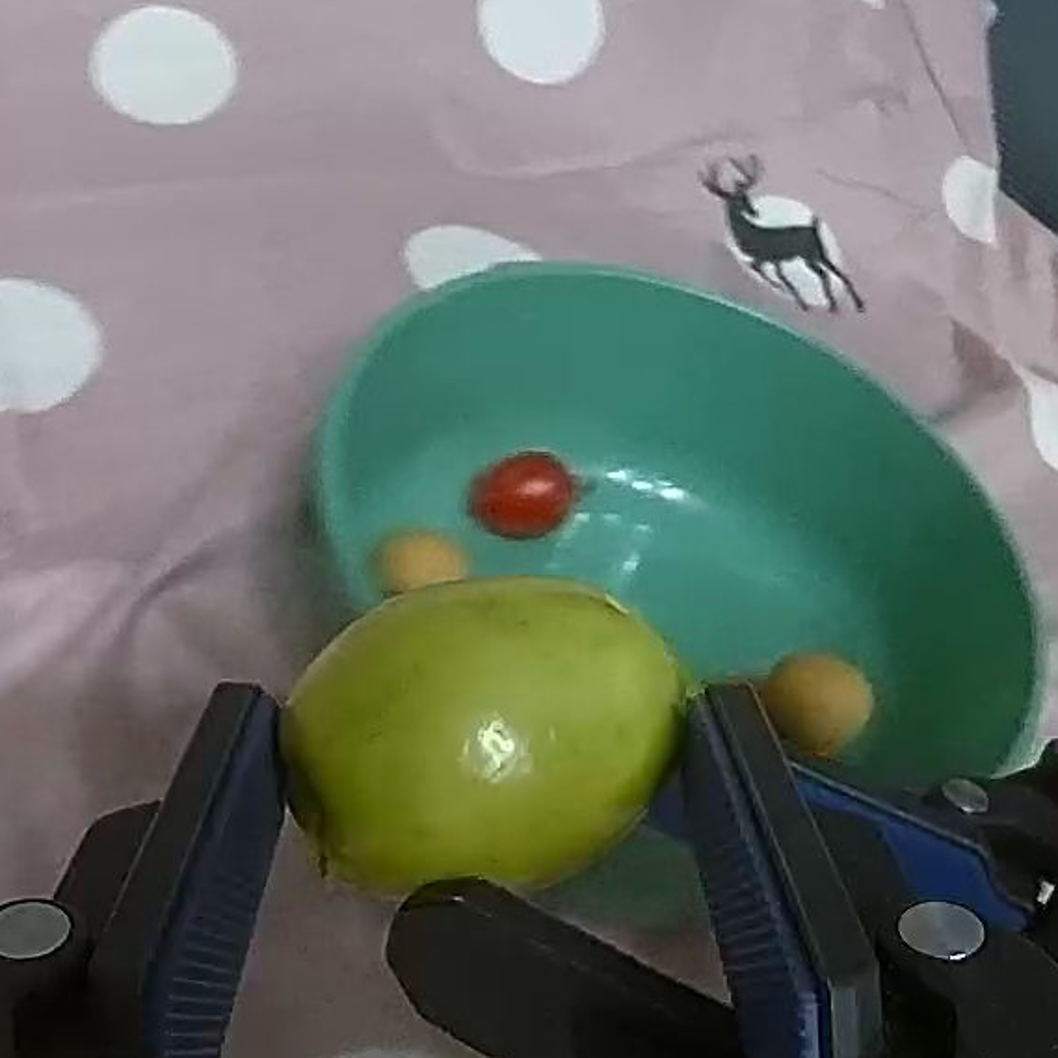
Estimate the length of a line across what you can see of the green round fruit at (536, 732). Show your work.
Real size ≈ 4.1 cm
Endpoints: (281, 743), (677, 727)
Size in the image = √((677 - 281)² + (743 - 727)²) = 396 px
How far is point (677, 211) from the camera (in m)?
0.582
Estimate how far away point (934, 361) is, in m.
0.575
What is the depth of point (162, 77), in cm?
49.7
